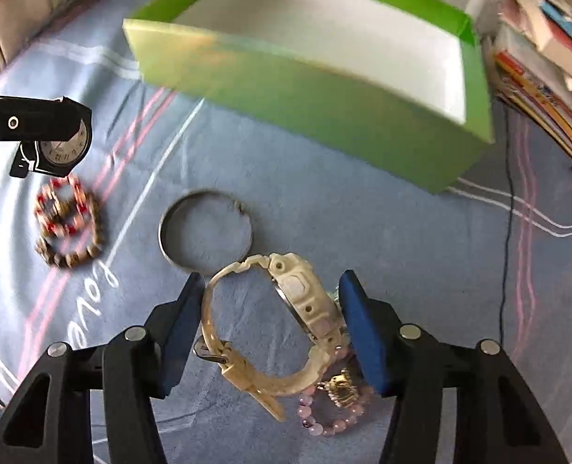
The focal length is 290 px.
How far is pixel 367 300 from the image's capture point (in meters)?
0.10

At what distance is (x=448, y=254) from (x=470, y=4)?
15.21 inches

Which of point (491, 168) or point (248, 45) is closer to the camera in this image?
point (248, 45)

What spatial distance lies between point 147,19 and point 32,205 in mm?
188

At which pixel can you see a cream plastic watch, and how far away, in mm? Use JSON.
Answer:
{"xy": [279, 321], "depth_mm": 168}

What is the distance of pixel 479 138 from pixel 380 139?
67mm

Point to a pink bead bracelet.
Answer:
(334, 409)

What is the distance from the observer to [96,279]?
0.539 ft

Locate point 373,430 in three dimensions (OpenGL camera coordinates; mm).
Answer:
(57, -130, -147)

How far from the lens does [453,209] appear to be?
19.9cm

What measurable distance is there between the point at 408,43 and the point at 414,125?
19.4cm

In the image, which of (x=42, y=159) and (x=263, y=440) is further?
(x=263, y=440)

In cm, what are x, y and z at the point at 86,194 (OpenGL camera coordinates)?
(-14.9, 2.5, -17.7)

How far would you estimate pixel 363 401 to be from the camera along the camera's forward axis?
152 mm

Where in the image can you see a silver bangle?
[206, 230]

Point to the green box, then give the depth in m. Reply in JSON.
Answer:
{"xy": [325, 97], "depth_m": 0.162}

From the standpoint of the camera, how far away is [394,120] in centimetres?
15.5

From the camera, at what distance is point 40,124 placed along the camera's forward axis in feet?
0.27

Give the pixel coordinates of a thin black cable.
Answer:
(509, 222)

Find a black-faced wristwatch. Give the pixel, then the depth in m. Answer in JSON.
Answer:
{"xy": [62, 149], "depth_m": 0.115}

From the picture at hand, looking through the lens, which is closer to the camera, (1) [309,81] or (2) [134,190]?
(1) [309,81]

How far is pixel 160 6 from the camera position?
0.558ft

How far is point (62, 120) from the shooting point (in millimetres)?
95
